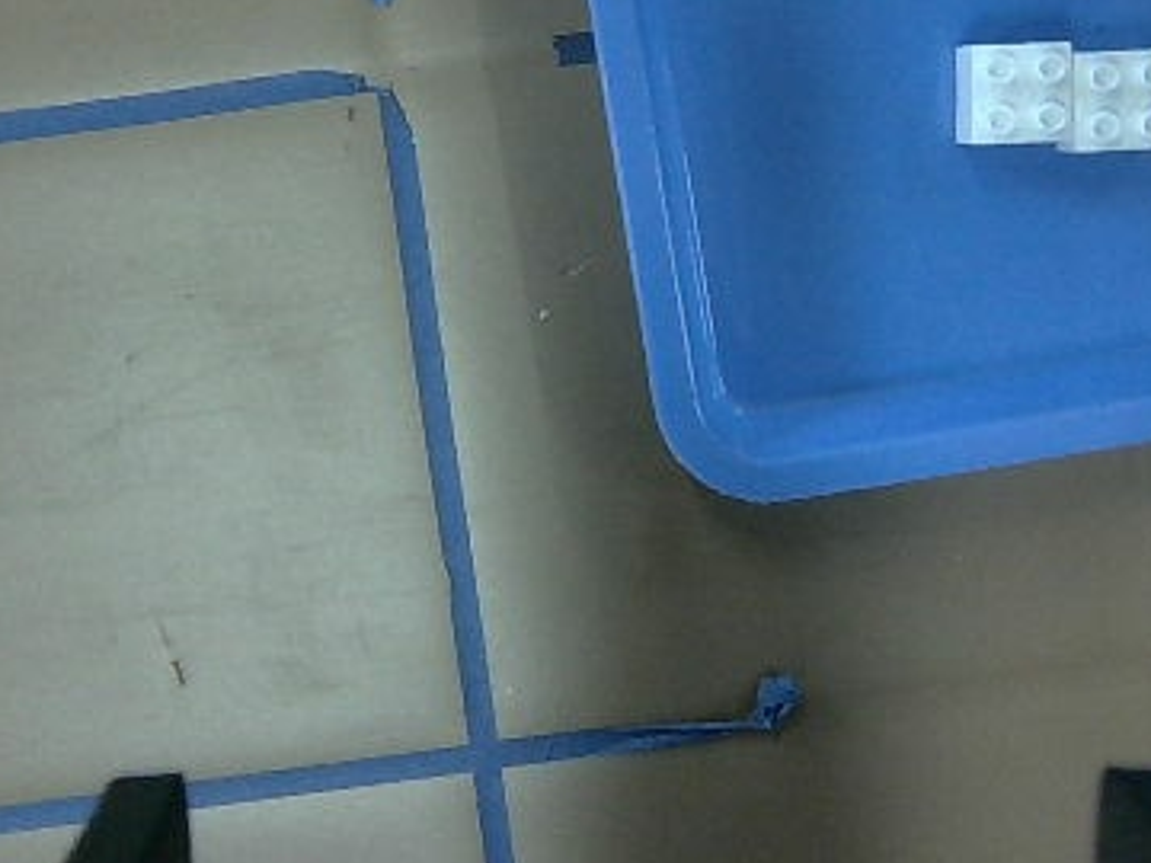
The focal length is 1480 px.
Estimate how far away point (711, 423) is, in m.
0.482
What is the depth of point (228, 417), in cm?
50.8
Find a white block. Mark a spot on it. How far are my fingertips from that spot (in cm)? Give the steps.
Where the fingertips would meet: pixel (650, 787), depth ~ 16.0 cm
White block: pixel (1015, 91), depth ~ 47.7 cm
Ahead = object depth - fingertip depth = 47.7 - 16.0 = 31.7 cm
Right of the fingertips ~ 14.2 cm
Down from the fingertips ~ -11.0 cm
Total distance = sqrt(ahead**2 + right**2 + down**2) = sqrt(31.7**2 + 14.2**2 + (-11.0)**2) = 36.4 cm
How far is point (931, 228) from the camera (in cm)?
50.1
